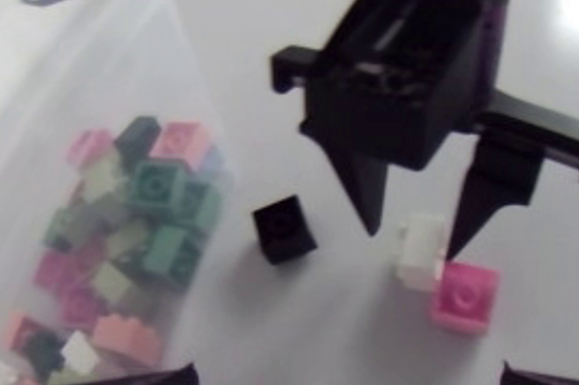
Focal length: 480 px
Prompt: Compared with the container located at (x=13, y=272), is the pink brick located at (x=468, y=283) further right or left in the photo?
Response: Right

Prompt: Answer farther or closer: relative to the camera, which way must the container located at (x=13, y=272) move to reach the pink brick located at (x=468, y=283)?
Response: Farther

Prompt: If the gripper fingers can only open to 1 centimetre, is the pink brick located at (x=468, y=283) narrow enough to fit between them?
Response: No

